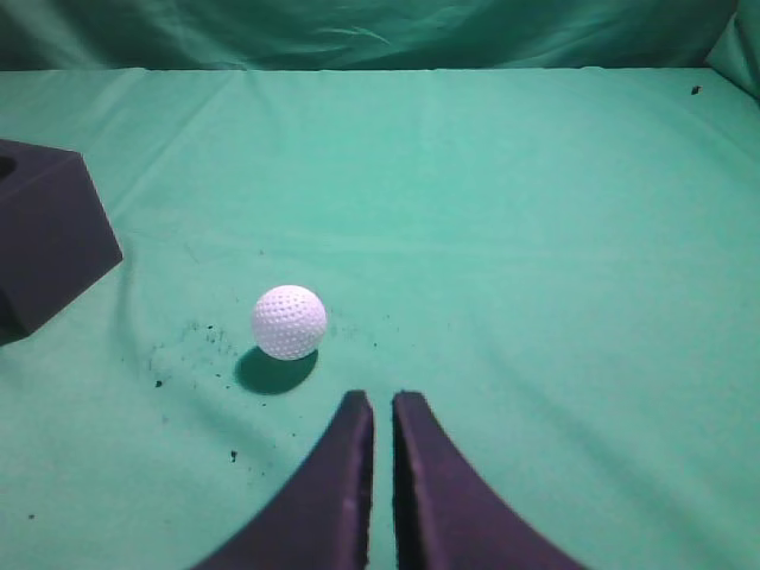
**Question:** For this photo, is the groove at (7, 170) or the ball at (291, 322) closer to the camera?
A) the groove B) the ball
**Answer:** B)

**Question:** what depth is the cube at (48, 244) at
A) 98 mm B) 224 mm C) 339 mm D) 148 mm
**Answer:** C)

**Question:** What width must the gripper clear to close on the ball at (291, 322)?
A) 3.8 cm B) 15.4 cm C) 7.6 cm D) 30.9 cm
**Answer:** A)

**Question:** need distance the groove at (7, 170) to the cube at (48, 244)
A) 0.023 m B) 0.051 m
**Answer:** B)

